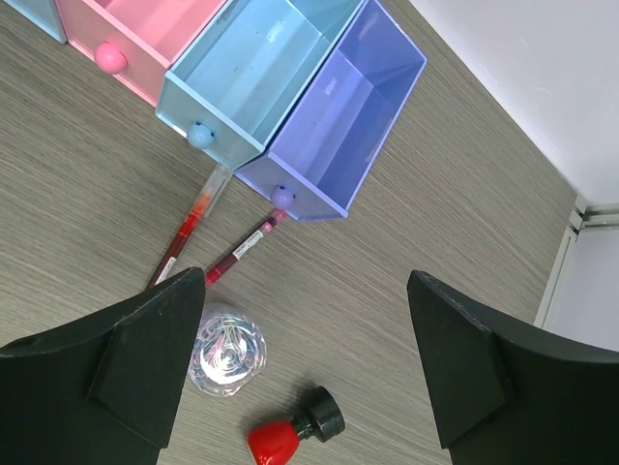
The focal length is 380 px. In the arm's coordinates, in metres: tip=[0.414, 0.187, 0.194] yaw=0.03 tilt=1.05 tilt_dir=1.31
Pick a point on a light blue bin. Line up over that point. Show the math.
Light blue bin: pixel (242, 77)
Going straight down, the gripper lands at: (213, 274)
Offset right in the picture ≈ 0.018 m
Offset up in the picture ≈ 0.167 m
Picture right, in the arm's axes = (cos(yaw), sin(yaw)) = (cos(0.03), sin(0.03)) = (1.000, 0.030)
Picture up, in the arm's axes = (-sin(yaw), cos(yaw)) = (-0.030, 1.000)
Move = offset right · picture right + offset up · picture up = 0.018 · (1.000, 0.030) + 0.167 · (-0.030, 1.000) = (0.013, 0.168) m
Target = tip + move = (0.414, 0.187) + (0.013, 0.168) = (0.427, 0.355) m
Distance to move = √(0.013² + 0.168²) = 0.169 m
Already lined up (within 0.02 m)? 0.169 ≥ 0.02, so no
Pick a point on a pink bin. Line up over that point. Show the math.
Pink bin: pixel (133, 39)
Going straight down, the gripper lands at: (213, 274)
Offset right in the picture ≈ -0.066 m
Offset up in the picture ≈ 0.136 m
Picture right, in the arm's axes = (cos(yaw), sin(yaw)) = (cos(0.03), sin(0.03)) = (1.000, 0.030)
Picture up, in the arm's axes = (-sin(yaw), cos(yaw)) = (-0.030, 1.000)
Move = offset right · picture right + offset up · picture up = -0.066 · (1.000, 0.030) + 0.136 · (-0.030, 1.000) = (-0.070, 0.134) m
Target = tip + move = (0.414, 0.187) + (-0.070, 0.134) = (0.344, 0.321) m
Distance to move = √((-0.070)² + 0.134²) = 0.151 m
Already lined up (within 0.02 m)? 0.151 ≥ 0.02, so no
